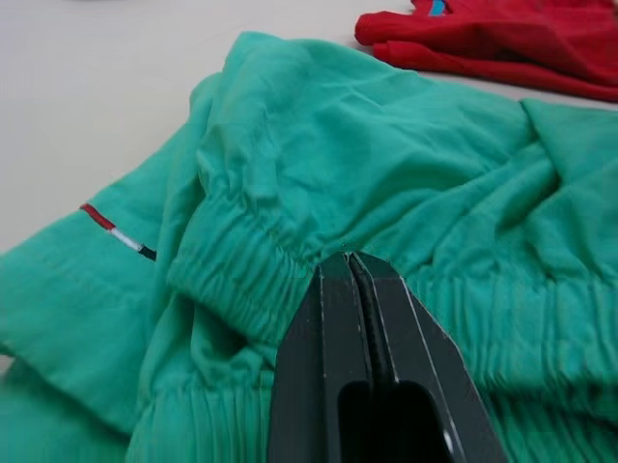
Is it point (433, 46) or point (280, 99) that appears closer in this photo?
point (280, 99)

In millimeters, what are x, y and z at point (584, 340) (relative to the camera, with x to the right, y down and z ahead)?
(56, 22, 76)

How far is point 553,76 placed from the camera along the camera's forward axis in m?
0.234

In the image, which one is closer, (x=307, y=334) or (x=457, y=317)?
(x=307, y=334)

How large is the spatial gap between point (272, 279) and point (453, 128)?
0.279 feet

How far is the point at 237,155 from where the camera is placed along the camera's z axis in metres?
0.098

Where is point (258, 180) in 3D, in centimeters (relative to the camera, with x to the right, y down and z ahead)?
(-1.3, -1.3, 9.9)

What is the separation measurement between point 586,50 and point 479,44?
0.216ft

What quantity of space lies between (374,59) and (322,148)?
0.214 ft

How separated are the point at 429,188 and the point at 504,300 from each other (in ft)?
0.136

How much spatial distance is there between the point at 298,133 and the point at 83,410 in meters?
0.094

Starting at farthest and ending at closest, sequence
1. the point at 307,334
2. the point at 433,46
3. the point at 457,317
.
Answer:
the point at 433,46 > the point at 457,317 > the point at 307,334

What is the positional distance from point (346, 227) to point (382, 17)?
0.242 metres

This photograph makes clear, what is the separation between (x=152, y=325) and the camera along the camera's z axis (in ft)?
0.287

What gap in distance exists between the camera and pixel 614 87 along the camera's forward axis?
0.227m

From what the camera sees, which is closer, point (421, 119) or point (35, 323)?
point (35, 323)

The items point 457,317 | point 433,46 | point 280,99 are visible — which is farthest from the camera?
point 433,46

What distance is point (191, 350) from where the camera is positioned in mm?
78

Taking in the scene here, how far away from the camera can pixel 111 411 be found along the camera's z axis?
75 mm

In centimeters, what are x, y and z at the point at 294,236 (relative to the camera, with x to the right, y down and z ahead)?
(-0.4, 0.2, 9.7)

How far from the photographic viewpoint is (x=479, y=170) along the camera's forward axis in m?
0.120

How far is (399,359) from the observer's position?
0.060 m

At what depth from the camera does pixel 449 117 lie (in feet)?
0.449
